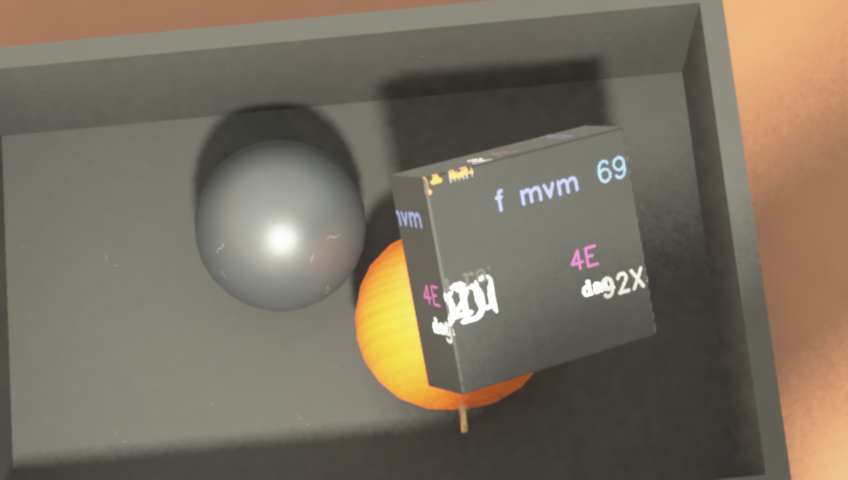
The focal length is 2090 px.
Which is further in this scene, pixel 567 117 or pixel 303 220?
pixel 567 117

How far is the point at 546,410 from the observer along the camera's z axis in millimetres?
826

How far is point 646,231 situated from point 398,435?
0.130 metres

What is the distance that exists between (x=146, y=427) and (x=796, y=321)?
262mm

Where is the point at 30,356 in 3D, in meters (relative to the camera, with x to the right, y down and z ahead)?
(-0.157, 0.047, 0.837)

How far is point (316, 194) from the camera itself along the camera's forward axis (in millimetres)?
789

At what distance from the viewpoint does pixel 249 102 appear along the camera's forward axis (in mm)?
854

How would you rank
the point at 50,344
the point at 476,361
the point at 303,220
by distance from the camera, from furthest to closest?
the point at 50,344 > the point at 303,220 > the point at 476,361

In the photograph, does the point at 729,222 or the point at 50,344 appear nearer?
the point at 729,222

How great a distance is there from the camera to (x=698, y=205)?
2.784 feet

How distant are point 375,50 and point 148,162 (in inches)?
4.46

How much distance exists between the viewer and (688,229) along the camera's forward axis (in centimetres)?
84.6

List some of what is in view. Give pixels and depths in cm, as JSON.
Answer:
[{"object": "box", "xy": [523, 257], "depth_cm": 73.7}]

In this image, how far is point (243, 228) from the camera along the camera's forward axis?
2.575ft

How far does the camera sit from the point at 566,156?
743mm

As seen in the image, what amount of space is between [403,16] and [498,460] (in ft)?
0.580

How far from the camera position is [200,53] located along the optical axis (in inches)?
31.48

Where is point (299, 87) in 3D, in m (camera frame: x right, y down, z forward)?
(-0.050, -0.061, 0.843)
